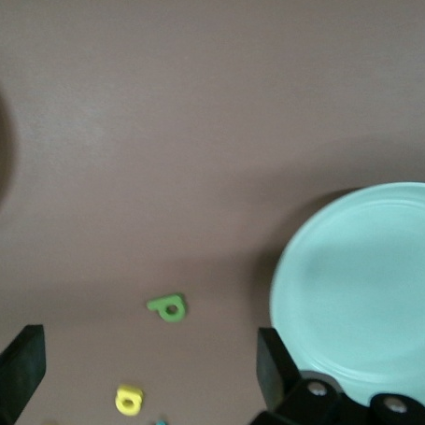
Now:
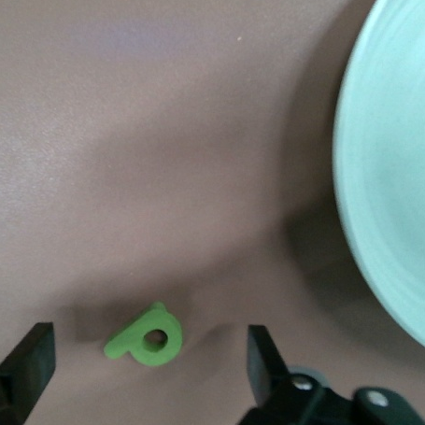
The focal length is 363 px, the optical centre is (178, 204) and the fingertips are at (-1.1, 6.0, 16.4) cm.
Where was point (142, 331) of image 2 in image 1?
[167, 303]
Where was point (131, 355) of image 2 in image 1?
[158, 312]
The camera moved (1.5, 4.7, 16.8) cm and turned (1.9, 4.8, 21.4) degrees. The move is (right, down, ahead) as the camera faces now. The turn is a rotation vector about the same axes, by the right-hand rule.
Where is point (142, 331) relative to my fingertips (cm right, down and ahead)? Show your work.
Same point in image 1: (167, 303)
Lens distortion: small
Corrected for the turn = (167, 303) rotated by (-1.9, -4.8, -21.4) degrees = (177, 319)
Shift in x = 177 - 142 = 35 px
Pixels from centre = 177 - 178 = -1 px
Depth = (focal length × move right - pixels from centre × move ahead) / shift = (363 × 1.5 - (-1) × 16.8) / 35 = (544.5 - (-16.8)) / 35 = 561.3 / 35 = 16.0 cm
Right of the camera = (x - centre x) × depth / focal length = (142 - 178) × 16.0 / 363 = -1.6 cm
Down from the camera = (y - centre y) × depth / focal length = (331 - 204) × 16.0 / 363 = 5.6 cm
Offset = (right, down, depth) - fingertips = (-1.6, 5.6, 16.0) - (-1.1, 6.0, 16.4) = (-0.5, -0.4, -0.4) cm
If I closed now, would that point be between the fingertips? yes
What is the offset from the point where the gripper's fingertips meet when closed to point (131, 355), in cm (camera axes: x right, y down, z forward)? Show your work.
Same point in image 1: (158, 312)
Lens distortion: small
Corrected for the turn = (158, 312) rotated by (-1.9, -4.8, -21.4) degrees = (171, 331)
Shift in x = 171 - 131 = 40 px
Pixels from centre = 171 - 178 = -7 px
Depth = (focal length × move right - pixels from centre × move ahead) / shift = (363 × 1.5 - (-7) × 16.8) / 40 = (544.5 - (-117.6)) / 40 = 662.1 / 40 = 16.6 cm
Right of the camera = (x - centre x) × depth / focal length = (131 - 178) × 16.6 / 363 = -2.1 cm
Down from the camera = (y - centre y) × depth / focal length = (355 - 204) × 16.6 / 363 = 6.9 cm
Offset = (right, down, depth) - fingertips = (-2.1, 6.9, 16.6) - (-1.1, 6.0, 16.4) = (-1.0, 0.9, 0.2) cm
If I closed now, would that point be between the fingertips? yes
